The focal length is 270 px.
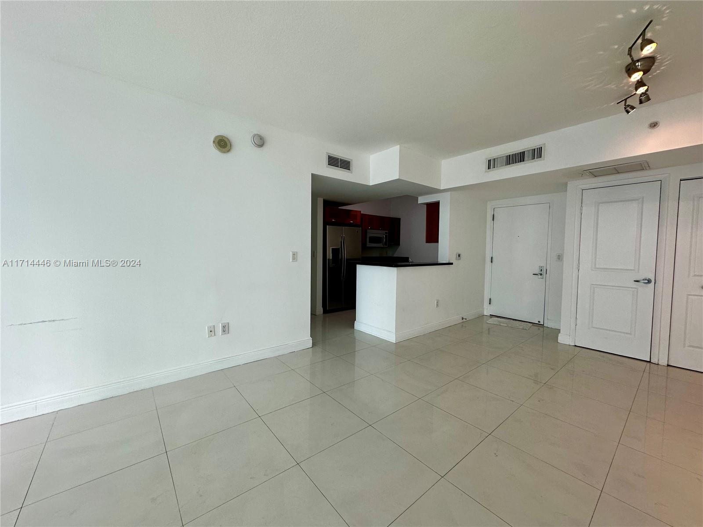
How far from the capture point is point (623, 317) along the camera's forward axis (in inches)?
127

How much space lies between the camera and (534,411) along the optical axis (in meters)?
2.07

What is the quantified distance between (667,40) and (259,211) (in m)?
3.36

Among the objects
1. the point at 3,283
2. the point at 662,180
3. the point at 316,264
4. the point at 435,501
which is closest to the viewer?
the point at 435,501

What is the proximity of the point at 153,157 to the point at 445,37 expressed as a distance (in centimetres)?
245

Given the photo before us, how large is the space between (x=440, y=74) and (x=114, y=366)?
11.5 feet

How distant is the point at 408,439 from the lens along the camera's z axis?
1.76m

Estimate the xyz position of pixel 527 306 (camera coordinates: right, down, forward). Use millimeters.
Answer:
(2994, 736, 4590)

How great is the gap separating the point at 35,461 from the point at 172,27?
270cm

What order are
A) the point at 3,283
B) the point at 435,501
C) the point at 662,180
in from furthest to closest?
1. the point at 662,180
2. the point at 3,283
3. the point at 435,501

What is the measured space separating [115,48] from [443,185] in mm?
3809

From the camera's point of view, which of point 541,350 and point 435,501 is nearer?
point 435,501

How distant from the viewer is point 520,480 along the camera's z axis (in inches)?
57.0

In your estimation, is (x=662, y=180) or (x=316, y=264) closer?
(x=662, y=180)

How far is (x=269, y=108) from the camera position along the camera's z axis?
2582 mm

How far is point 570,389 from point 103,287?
4.06 metres

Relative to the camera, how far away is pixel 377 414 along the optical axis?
6.62ft

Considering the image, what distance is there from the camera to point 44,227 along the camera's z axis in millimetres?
1957

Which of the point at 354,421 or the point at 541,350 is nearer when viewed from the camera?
the point at 354,421

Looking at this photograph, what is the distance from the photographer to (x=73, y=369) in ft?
6.86

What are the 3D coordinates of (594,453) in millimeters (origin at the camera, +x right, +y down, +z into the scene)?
(1482, 1163, 1647)

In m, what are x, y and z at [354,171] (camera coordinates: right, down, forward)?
(0.04, -1.25, 3.69)

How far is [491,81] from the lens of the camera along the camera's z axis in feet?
7.02
